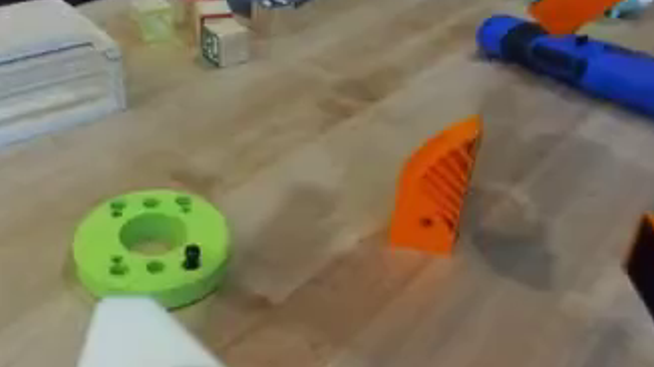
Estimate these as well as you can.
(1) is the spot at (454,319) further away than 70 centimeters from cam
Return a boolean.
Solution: false
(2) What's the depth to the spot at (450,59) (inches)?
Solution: roughly 26.5 inches
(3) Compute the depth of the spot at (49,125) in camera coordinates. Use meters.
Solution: roughly 0.516 meters
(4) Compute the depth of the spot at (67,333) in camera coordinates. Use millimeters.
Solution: roughly 368 millimeters
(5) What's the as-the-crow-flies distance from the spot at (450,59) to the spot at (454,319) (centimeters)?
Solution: roughly 33.3 centimeters
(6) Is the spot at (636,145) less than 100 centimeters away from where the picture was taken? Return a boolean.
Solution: true
